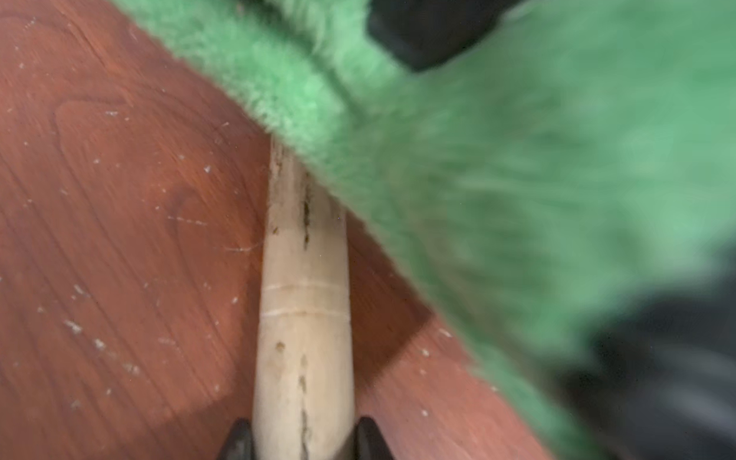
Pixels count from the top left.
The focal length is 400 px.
Query: Check which of the sickle @ (302, 332) and point (470, 398) is farther from the camera.
Result: point (470, 398)
Query: distance point (106, 240) and the sickle @ (302, 332)
(in cm)
Result: 7 centimeters
Query: What's the depth of point (301, 403) in this frame? (in cm)
Result: 8 centimeters
Query: Please report the distance between the lens and point (226, 283). (in cm)
Result: 11 centimeters
Query: How far is point (168, 391) from me, looking through this camera? (in cm)
Result: 10 centimeters
Query: need distance point (105, 235) to point (168, 391)
(in cm)
Result: 5 centimeters
Query: how far is point (129, 427) from point (470, 398) in real life
(in cm)
Result: 9 centimeters
Query: Measure how far point (301, 403) and point (226, 283) are from each other. (in cm)
Result: 4 centimeters
